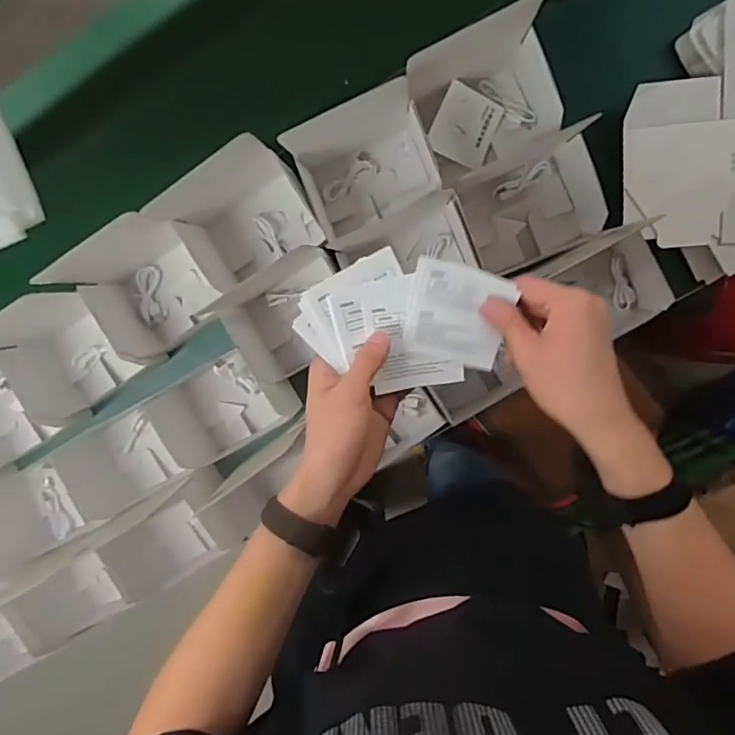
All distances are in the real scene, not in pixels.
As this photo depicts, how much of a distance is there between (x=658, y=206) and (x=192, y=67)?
62.8 cm

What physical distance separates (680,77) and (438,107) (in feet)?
0.983

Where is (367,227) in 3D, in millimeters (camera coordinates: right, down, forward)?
(0, -186, 735)

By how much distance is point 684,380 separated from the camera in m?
1.510

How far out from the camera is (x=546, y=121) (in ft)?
2.291

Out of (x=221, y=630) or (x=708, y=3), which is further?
(x=708, y=3)

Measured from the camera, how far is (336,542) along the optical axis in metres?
0.451

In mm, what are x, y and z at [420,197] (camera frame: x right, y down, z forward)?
(70, -223, 725)

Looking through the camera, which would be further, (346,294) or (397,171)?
(397,171)

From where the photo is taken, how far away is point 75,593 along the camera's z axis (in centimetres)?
84.3

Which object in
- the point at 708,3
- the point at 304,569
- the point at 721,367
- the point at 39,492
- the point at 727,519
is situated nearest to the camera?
the point at 304,569

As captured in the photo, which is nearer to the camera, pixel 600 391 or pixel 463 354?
pixel 600 391

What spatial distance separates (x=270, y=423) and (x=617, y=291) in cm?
50.2

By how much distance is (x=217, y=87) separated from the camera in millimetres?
764

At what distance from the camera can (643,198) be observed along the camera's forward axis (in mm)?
680

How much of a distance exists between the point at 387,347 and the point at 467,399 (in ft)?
1.114

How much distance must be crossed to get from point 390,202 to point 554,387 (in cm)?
40.5

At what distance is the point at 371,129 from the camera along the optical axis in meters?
0.727

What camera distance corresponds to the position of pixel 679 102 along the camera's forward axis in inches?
26.04

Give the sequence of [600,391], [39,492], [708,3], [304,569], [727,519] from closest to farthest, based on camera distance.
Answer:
1. [600,391]
2. [304,569]
3. [708,3]
4. [39,492]
5. [727,519]

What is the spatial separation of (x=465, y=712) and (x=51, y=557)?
0.663 meters

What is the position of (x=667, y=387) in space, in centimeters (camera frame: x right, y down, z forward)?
(83.6, 5.5, 154.2)

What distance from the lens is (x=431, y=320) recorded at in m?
0.459
